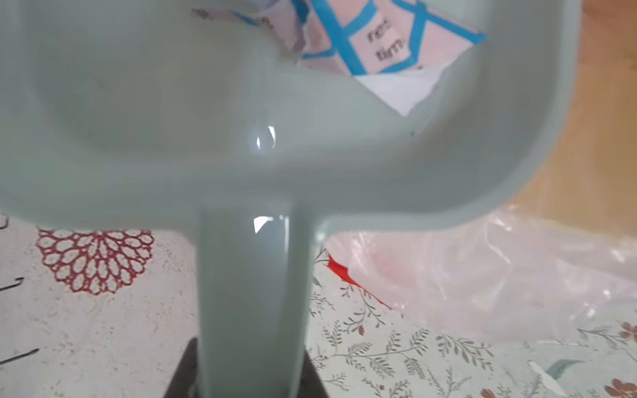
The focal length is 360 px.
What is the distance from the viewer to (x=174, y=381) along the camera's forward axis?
80 mm

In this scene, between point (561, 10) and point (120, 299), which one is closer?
point (561, 10)

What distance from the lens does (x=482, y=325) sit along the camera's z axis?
13.2 centimetres

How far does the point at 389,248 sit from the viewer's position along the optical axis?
13.3cm

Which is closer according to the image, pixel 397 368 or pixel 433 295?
pixel 433 295

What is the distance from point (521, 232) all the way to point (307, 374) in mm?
67

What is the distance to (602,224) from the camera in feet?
0.34

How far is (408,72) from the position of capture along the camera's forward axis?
0.09m

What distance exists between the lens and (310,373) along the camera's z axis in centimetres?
8.7

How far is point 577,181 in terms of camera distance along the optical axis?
0.11 metres

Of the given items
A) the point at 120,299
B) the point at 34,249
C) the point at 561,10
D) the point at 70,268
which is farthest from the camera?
the point at 120,299

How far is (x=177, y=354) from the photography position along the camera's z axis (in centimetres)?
51.1

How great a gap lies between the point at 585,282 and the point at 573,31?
0.214 feet

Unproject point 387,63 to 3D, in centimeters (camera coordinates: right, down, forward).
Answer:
(1.5, -3.0, 8.4)

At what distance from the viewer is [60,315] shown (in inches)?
16.21

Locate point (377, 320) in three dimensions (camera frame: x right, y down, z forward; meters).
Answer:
(0.061, 0.129, 0.454)

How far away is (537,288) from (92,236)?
1.757 feet

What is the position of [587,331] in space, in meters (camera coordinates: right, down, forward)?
(0.209, 0.095, 0.352)

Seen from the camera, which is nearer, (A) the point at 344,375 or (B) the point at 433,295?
(B) the point at 433,295

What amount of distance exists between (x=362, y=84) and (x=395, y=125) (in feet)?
0.04

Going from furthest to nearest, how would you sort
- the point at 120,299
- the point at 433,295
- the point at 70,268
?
the point at 120,299
the point at 70,268
the point at 433,295

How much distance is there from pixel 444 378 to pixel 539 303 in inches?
13.45

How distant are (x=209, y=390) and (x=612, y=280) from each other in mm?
101
